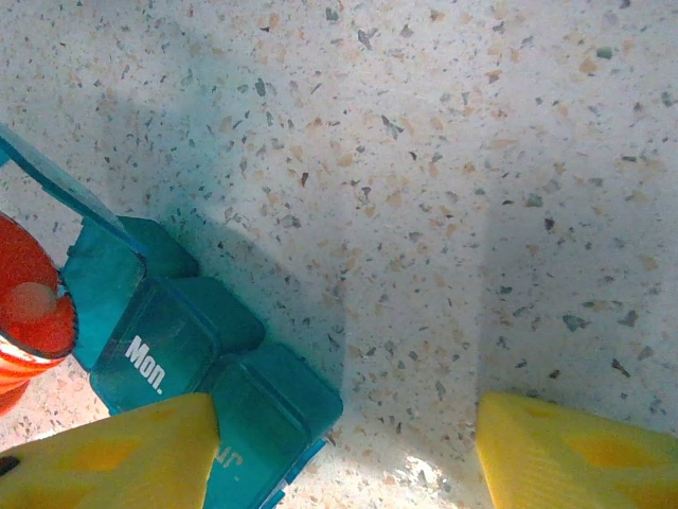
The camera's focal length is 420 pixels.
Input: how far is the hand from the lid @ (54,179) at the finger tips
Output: Approximately 8.5 centimetres.
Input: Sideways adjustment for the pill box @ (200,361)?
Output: Left: 3.4 centimetres.
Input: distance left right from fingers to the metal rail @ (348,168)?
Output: Can't see any metal rail.
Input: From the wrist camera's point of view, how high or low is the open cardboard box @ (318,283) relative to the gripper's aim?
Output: Open cardboard box not found.
